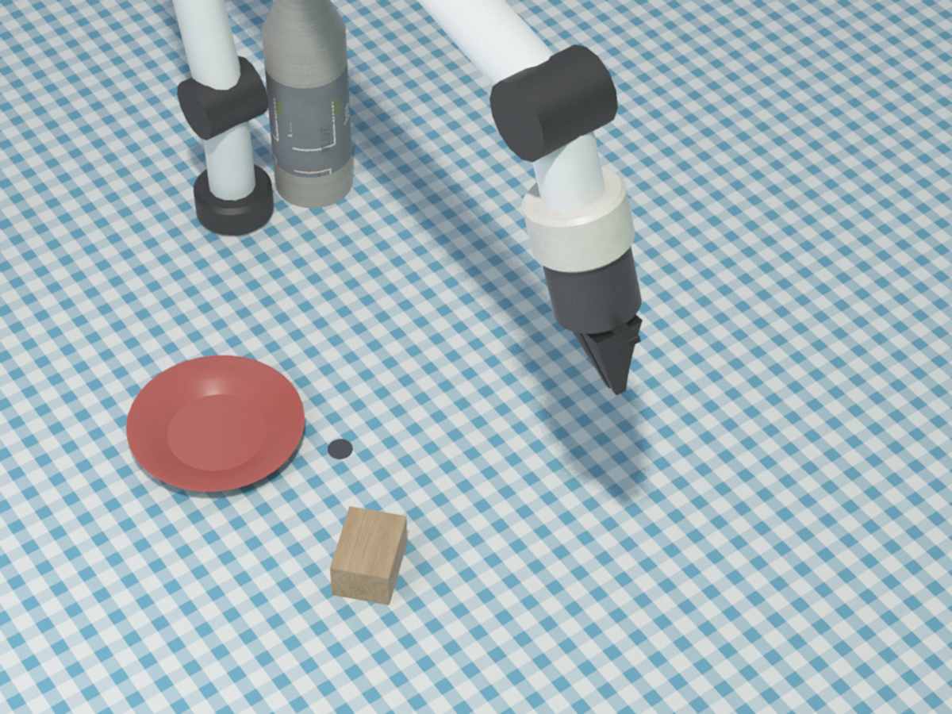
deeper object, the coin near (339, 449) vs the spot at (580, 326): the coin near (339, 449)
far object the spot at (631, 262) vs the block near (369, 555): the block near (369, 555)
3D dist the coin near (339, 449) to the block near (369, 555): 0.5 ft
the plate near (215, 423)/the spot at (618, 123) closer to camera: the plate near (215, 423)
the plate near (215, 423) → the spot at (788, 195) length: 2.0 ft
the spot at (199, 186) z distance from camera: 6.1 ft
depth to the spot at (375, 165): 6.3 ft
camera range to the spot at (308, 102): 5.9 ft
